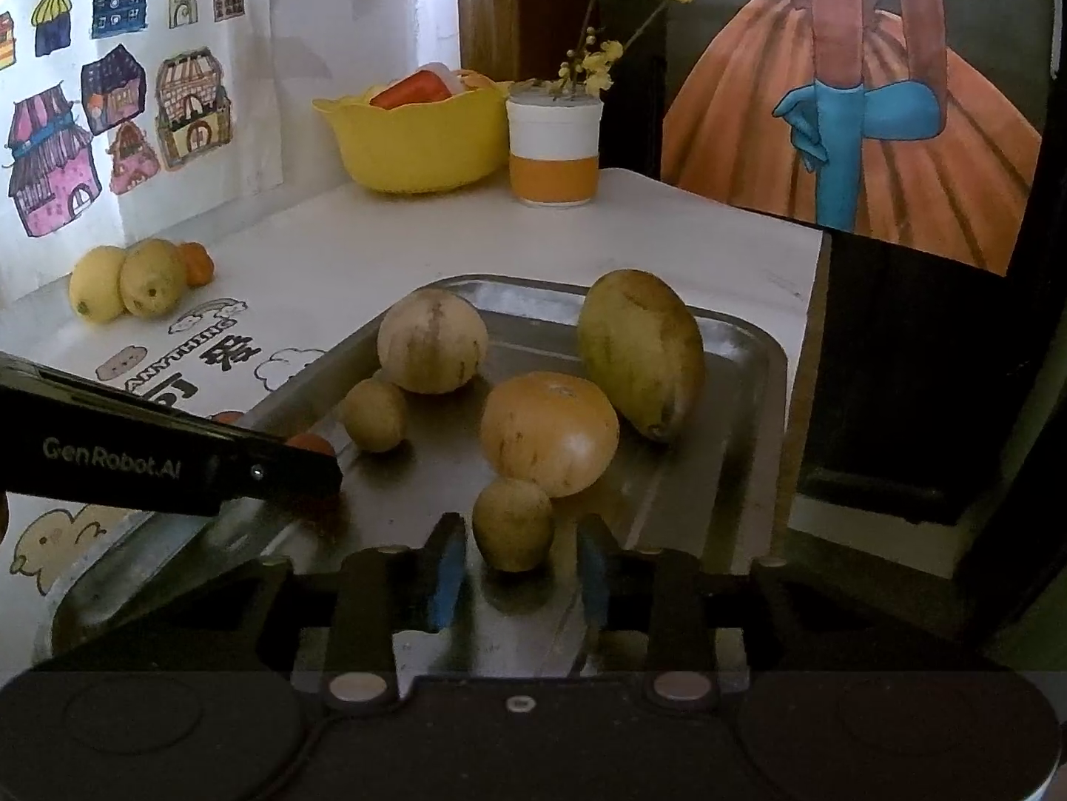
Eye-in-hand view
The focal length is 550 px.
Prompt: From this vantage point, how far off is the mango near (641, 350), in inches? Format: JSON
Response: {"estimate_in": 8.0}

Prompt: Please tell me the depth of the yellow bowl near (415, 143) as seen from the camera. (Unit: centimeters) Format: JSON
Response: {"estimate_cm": 44.2}

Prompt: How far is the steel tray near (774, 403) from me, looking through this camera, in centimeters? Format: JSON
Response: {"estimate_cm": 21.2}

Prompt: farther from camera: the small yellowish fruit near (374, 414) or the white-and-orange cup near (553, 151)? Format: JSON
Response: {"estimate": "white-and-orange cup"}

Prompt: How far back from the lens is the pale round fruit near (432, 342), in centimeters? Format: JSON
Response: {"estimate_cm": 22.9}

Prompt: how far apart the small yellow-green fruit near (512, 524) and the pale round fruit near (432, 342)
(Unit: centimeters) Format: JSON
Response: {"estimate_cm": 10.3}

